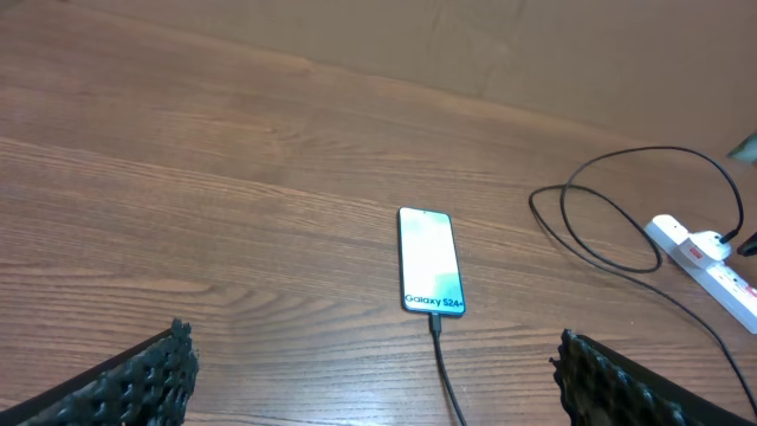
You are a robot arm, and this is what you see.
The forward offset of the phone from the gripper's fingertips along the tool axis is 12.7 inches.
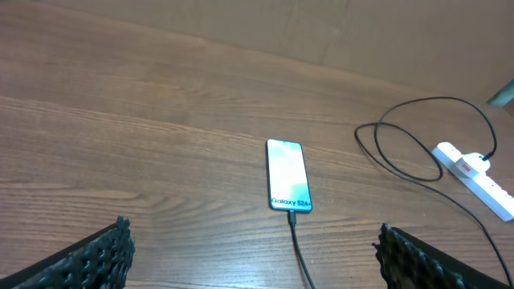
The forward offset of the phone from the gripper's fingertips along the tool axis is 12.6 inches.
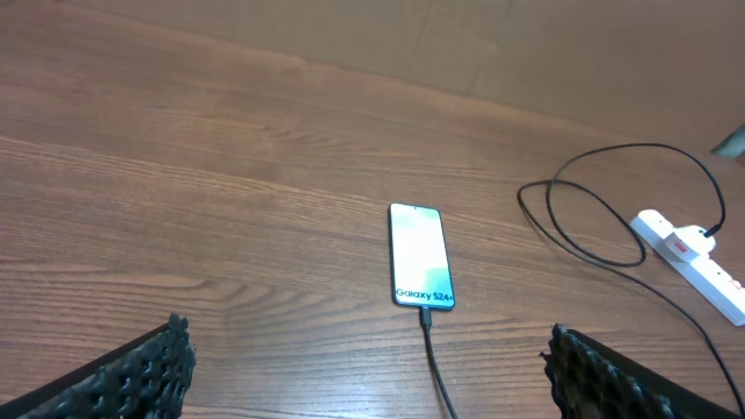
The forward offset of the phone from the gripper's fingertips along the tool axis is 12.6 inches.
